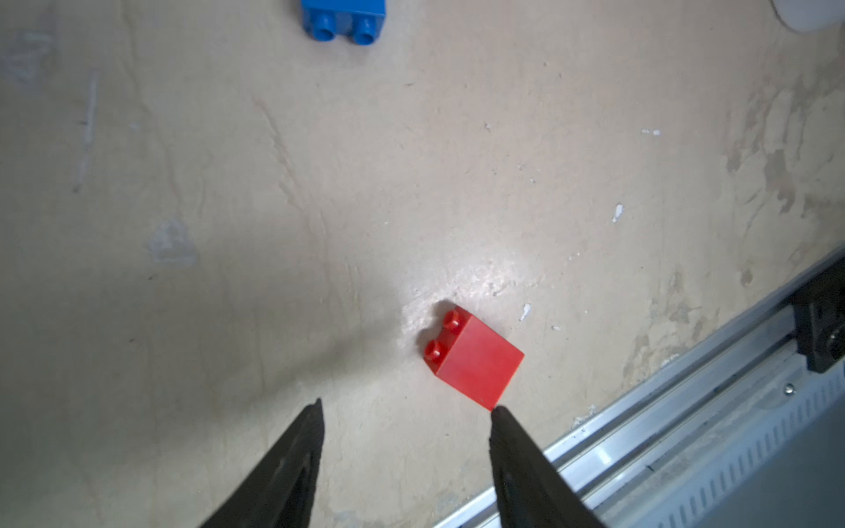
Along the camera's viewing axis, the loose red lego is 14.1 cm out.
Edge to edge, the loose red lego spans 4.1 cm.
